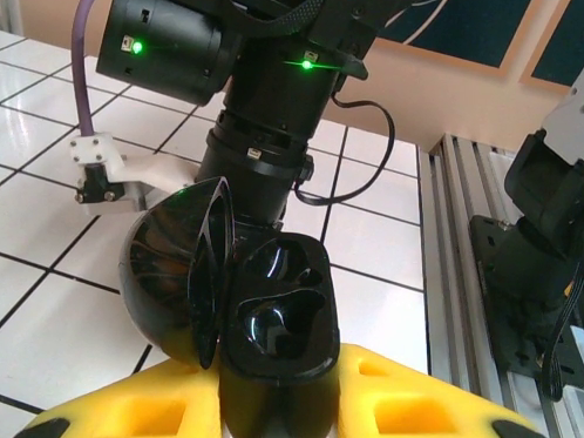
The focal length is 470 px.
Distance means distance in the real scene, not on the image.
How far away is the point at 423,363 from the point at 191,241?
32.4 centimetres

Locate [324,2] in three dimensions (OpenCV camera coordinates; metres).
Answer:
(0.015, -0.098, 0.207)

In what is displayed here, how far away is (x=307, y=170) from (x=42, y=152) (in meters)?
0.33

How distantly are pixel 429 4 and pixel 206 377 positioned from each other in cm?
64.6

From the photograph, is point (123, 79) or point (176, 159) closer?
point (123, 79)

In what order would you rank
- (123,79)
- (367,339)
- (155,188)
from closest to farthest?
1. (123,79)
2. (155,188)
3. (367,339)

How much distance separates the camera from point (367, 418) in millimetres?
65

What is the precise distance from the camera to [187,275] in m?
0.07

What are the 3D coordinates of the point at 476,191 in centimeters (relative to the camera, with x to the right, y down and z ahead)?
(22.9, -3.4, 58.5)

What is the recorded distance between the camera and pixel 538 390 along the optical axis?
36.7 cm

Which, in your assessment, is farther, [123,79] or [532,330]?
[532,330]

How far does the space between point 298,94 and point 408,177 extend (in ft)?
1.20

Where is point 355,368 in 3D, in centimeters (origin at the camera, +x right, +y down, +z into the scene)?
(1.1, 2.5, 7.9)

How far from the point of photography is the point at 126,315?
335 mm

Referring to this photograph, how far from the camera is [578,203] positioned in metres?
0.35

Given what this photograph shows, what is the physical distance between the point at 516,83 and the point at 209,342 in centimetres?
68.7

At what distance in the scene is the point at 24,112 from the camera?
1.685 feet

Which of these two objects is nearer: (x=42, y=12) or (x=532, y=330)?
(x=532, y=330)

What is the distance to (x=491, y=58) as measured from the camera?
63.2cm

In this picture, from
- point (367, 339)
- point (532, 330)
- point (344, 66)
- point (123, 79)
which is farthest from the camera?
point (532, 330)

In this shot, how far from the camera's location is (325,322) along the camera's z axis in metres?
0.08

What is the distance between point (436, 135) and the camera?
27.83 inches

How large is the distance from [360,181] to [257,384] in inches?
19.29
